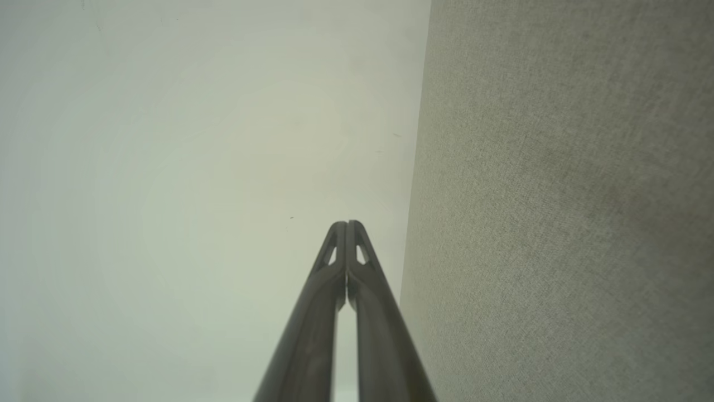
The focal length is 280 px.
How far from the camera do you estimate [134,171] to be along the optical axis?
389 mm

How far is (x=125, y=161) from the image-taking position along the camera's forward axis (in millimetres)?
384

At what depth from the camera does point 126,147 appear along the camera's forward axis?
1.246 feet

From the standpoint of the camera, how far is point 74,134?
1.226 feet

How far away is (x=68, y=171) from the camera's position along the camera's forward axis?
390 mm

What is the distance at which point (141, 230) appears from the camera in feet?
1.390

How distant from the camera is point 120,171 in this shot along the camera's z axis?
38.8cm

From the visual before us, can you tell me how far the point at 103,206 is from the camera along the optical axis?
1.330 ft

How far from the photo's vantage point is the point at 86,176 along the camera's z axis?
0.391 meters
